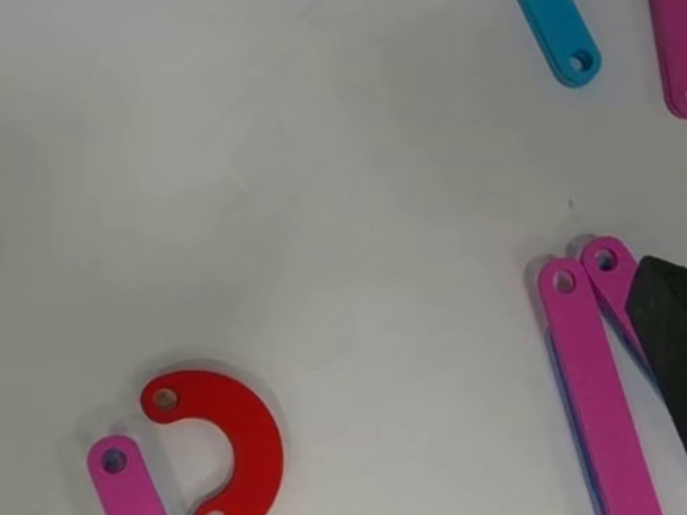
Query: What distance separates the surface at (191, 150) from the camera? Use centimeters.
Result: Approx. 34.1 cm.
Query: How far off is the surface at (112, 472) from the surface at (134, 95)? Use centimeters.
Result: Approx. 15.0 cm.
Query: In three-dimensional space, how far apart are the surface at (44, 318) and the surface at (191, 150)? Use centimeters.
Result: Approx. 8.9 cm.
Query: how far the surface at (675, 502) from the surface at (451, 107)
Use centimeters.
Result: Approx. 18.3 cm.
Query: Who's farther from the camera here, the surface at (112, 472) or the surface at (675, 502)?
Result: The surface at (675, 502).
